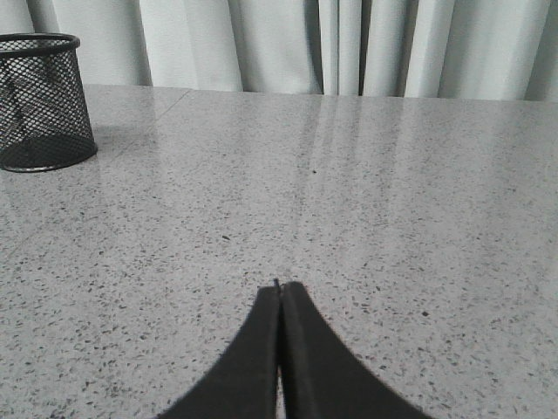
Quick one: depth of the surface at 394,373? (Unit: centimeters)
About 18.7 centimeters.
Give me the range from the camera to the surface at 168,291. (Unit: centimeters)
Somewhere near 23.1 centimeters.
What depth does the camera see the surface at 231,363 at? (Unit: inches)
Roughly 3.0 inches.
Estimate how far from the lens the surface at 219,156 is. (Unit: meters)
The depth is 0.397 meters.
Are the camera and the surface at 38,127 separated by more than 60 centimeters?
Nope.
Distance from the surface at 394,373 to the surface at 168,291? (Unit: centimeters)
~12.1 centimeters
